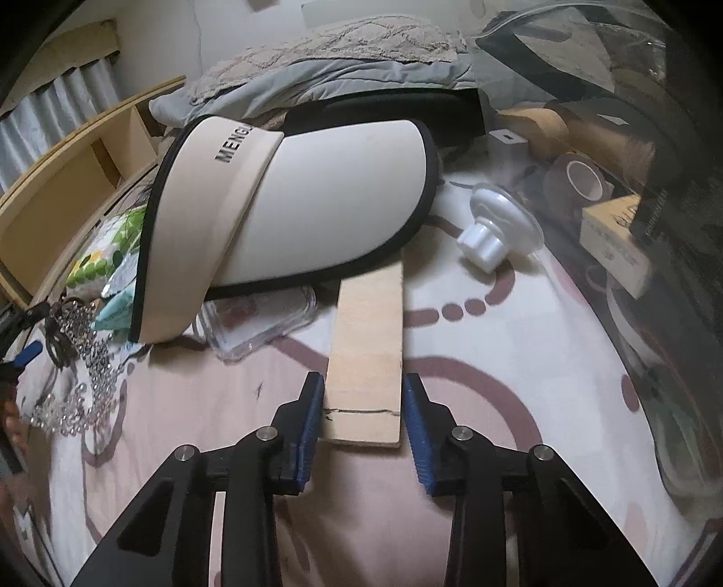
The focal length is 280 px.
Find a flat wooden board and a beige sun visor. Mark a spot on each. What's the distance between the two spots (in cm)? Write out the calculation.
Flat wooden board: pixel (368, 357), depth ~ 12.2 cm
Beige sun visor: pixel (288, 202), depth ~ 13.9 cm
Difference across the image ~ 8.9 cm
Depth difference = 13.9 - 12.2 = 1.7 cm
Straight-line distance = sqrt(difference across the image**2 + depth difference**2) = sqrt(8.9**2 + 1.7**2) = 9.1 cm
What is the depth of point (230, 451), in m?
0.074
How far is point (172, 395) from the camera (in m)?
0.142
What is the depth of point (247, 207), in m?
0.135
